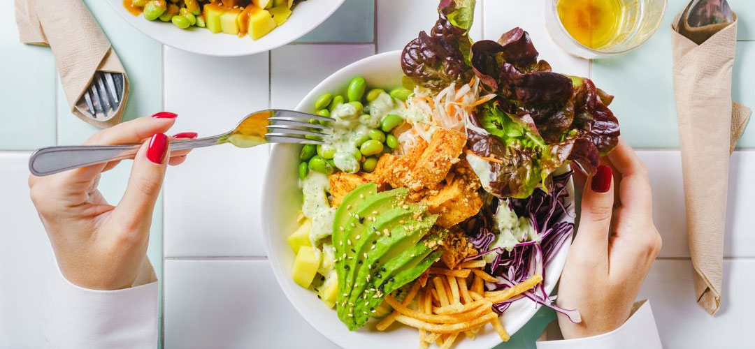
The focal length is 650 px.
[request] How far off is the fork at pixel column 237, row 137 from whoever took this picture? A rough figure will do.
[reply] 40cm.
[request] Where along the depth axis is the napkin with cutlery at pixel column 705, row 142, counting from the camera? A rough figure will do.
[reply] Roughly 44cm.
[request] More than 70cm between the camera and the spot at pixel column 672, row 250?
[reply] Nope.
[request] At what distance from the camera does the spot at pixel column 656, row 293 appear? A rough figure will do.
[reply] Somewhere near 46cm.
